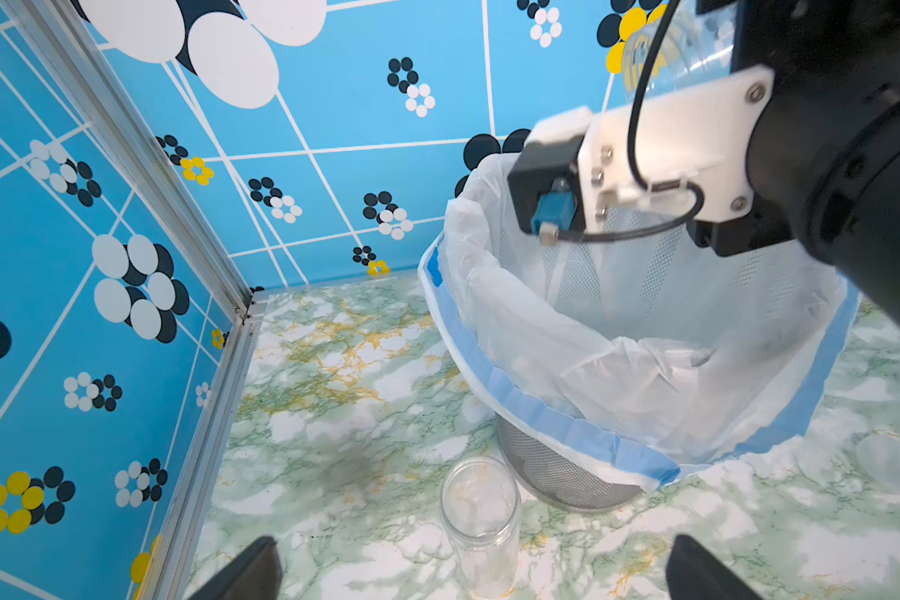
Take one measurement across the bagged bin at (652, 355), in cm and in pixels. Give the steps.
Physical span: about 28.1 cm
Edges: (420, 275), (819, 399)
Apparent span = sqrt((819 - 420)^2 + (399 - 275)^2) = 418 px
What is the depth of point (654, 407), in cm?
20.7
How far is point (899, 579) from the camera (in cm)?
35.7
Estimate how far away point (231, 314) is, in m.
0.634
